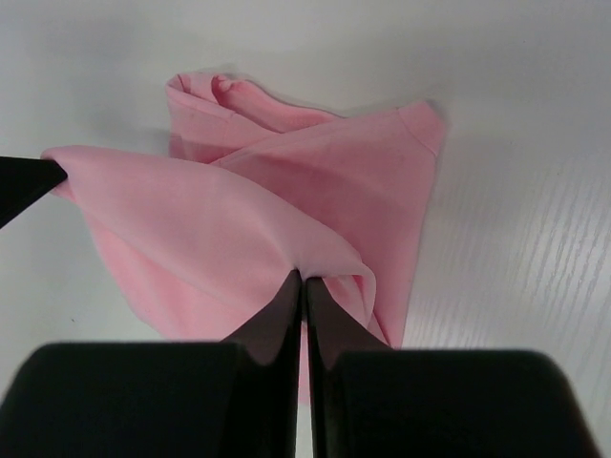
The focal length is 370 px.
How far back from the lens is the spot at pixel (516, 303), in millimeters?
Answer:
Approx. 202 mm.
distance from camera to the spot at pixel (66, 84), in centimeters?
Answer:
Approx. 35.3 cm.
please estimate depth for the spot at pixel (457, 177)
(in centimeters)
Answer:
Approx. 20.6 cm.
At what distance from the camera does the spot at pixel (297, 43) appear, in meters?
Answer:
Approx. 0.239 m.
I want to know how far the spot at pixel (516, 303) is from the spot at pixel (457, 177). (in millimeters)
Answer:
Approx. 76 mm.
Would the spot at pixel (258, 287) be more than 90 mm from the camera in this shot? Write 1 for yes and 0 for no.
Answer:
1
